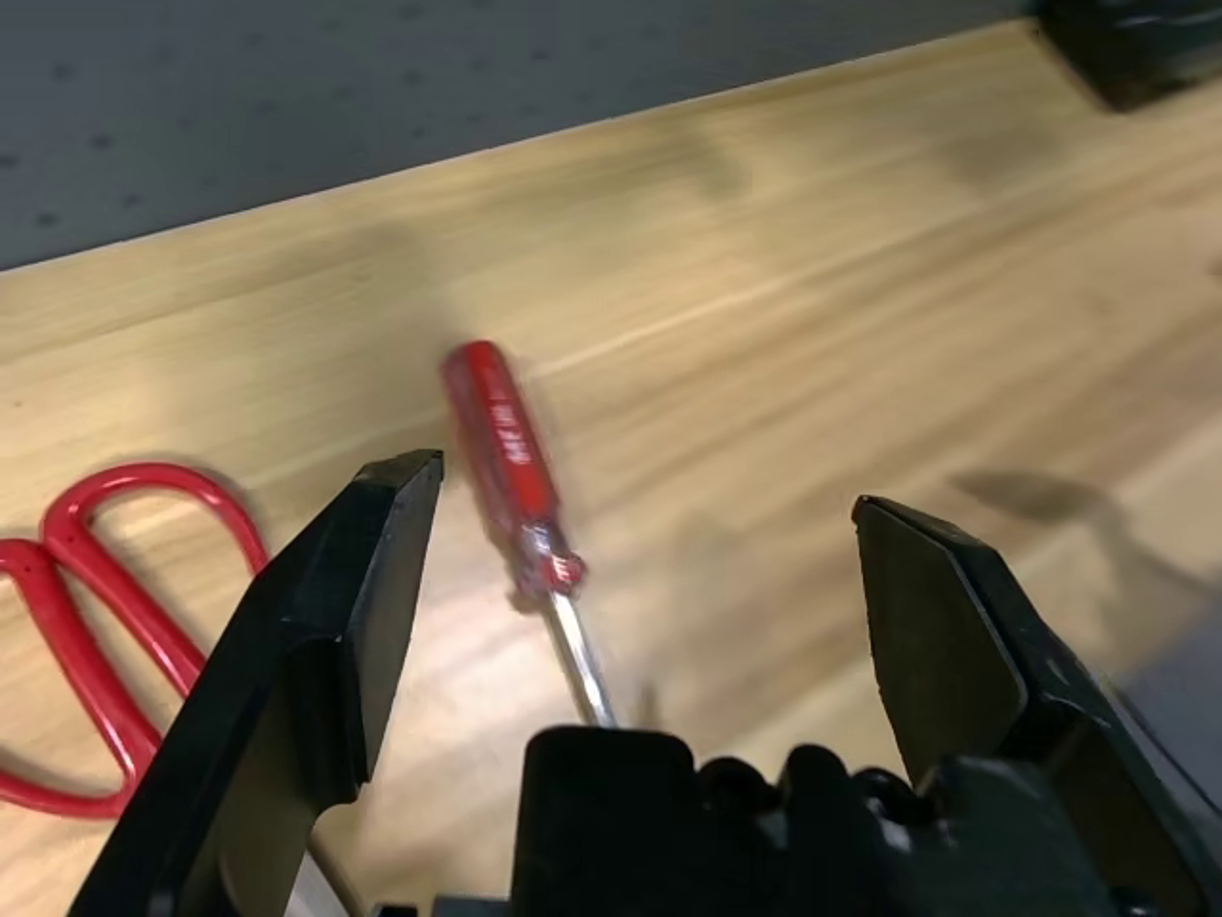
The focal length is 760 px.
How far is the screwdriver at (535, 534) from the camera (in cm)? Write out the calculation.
True size ≈ 2.2 cm
Endpoints: (498, 548), (561, 525)
Size in the image = sqrt((561 - 498)^2 + (548 - 525)^2) = 67 px
Distance from the camera = focal length * true size / size in the image = 760 * 2.2 / 67 = 25.0 cm
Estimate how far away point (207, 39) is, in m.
0.197
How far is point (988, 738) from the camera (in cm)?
8.4
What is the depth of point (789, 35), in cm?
31.9
